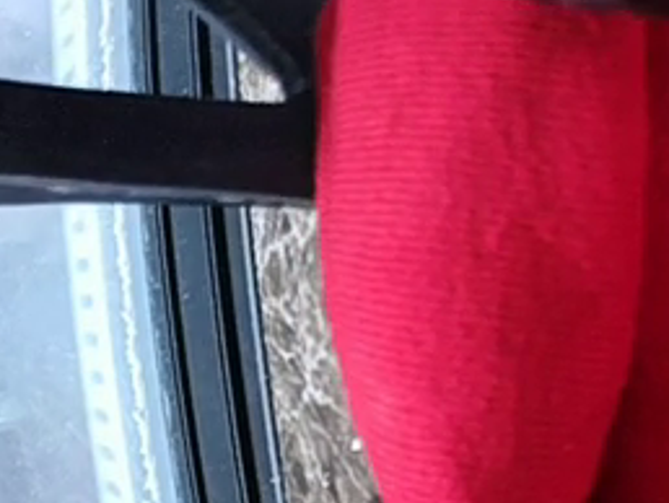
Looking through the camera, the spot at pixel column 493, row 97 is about 6.6 centimeters away.
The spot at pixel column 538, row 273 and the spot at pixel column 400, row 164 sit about 1.4 centimeters from each other.
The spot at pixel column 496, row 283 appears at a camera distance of 6.5 centimeters.
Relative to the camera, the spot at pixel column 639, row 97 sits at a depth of 6.8 centimeters.
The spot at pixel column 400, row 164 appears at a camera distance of 6.9 centimeters.
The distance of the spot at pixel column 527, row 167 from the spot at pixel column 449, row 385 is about 1.7 centimeters.
